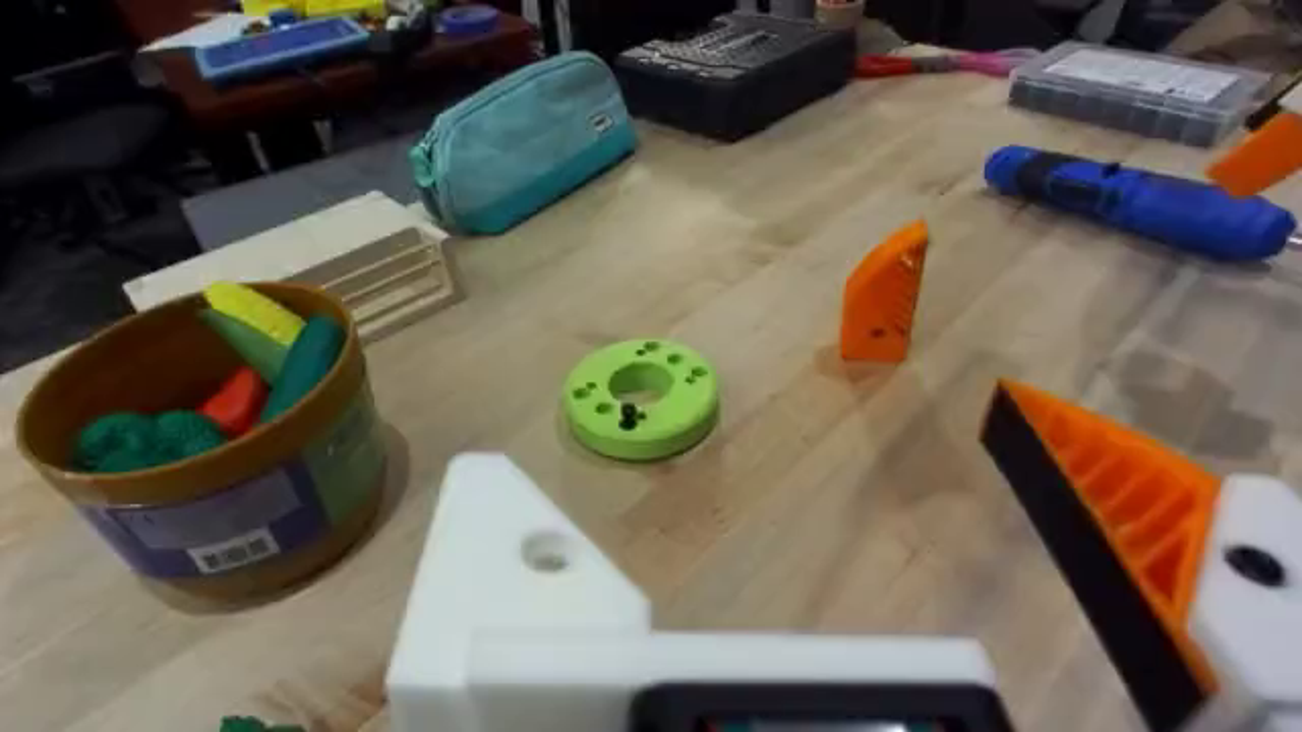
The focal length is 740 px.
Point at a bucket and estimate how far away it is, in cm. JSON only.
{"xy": [232, 519], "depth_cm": 30.8}
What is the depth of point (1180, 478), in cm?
12.8
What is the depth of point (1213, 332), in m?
0.46
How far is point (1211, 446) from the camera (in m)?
0.39
